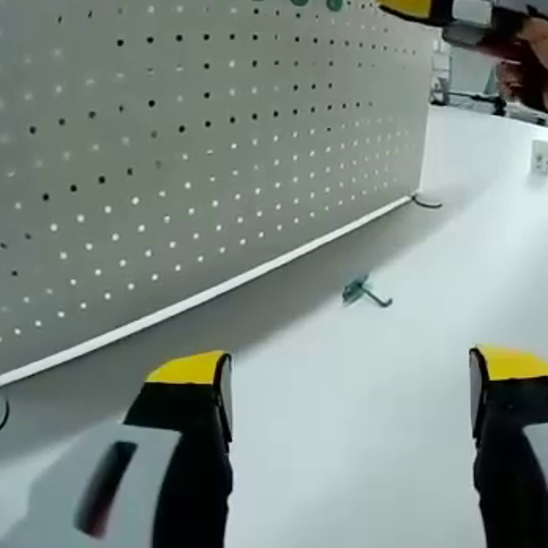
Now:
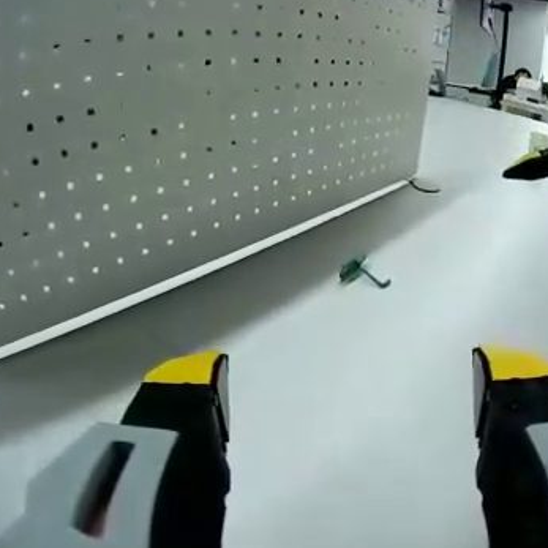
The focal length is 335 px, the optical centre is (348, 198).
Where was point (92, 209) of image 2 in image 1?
[102, 239]
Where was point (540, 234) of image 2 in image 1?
[543, 243]
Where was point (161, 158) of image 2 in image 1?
[167, 189]
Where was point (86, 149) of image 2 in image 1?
[94, 183]
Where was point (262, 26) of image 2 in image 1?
[259, 55]
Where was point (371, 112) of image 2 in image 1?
[371, 133]
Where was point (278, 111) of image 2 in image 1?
[278, 137]
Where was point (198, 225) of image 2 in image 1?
[204, 250]
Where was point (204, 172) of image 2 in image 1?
[208, 200]
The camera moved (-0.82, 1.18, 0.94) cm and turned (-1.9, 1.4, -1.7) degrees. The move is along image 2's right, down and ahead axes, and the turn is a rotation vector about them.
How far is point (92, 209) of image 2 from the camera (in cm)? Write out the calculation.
Same point in image 1: (102, 239)
Lens distortion: too large to triangulate
Depth by eye ~ 20.8 cm
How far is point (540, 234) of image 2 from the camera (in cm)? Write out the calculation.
Same point in image 1: (543, 243)
Lens distortion: too large to triangulate
Depth by eye ~ 45.2 cm
